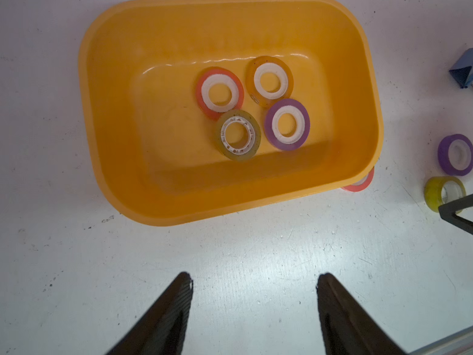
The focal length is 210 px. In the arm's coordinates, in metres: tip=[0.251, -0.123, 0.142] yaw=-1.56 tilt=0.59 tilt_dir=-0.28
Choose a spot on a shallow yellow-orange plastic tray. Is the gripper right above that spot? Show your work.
Shallow yellow-orange plastic tray: at (166, 178)
Where the gripper would land: (230, 230)
Offset right in the image ≈ -0.068 m
Offset up in the image ≈ 0.052 m
Image right, in the arm's axes = (cos(yaw), sin(yaw)) = (cos(-1.56), sin(-1.56)) = (0.011, -1.000)
Image up, in the arm's axes = (-sin(yaw), cos(yaw)) = (1.000, 0.011)
Move = offset right * image right + offset up * image up = -0.068 * (0.011, -1.000) + 0.052 * (1.000, 0.011) = (0.051, 0.069) m
Goal = tip + move = (0.251, -0.123) + (0.051, 0.069) = (0.302, -0.054) m
Distance to move = sqrt(0.051^2 + 0.069^2) = 0.086 m
Lined up (within 0.02 m)? 0.086 >= 0.02, so no
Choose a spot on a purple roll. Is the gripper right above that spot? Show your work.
Purple roll: at (286, 106)
Where the gripper would land: (230, 230)
Offset right in the image ≈ 0.059 m
Offset up in the image ≈ 0.128 m
Image right, in the arm's axes = (cos(yaw), sin(yaw)) = (cos(-1.56), sin(-1.56)) = (0.011, -1.000)
Image up, in the arm's axes = (-sin(yaw), cos(yaw)) = (1.000, 0.011)
Move = offset right * image right + offset up * image up = 0.059 * (0.011, -1.000) + 0.128 * (1.000, 0.011) = (0.129, -0.058) m
Goal = tip + move = (0.251, -0.123) + (0.129, -0.058) = (0.380, -0.181) m
Distance to move = sqrt(0.129^2 + (-0.058)^2) = 0.141 m
Lined up (within 0.02 m)? 0.141 >= 0.02, so no
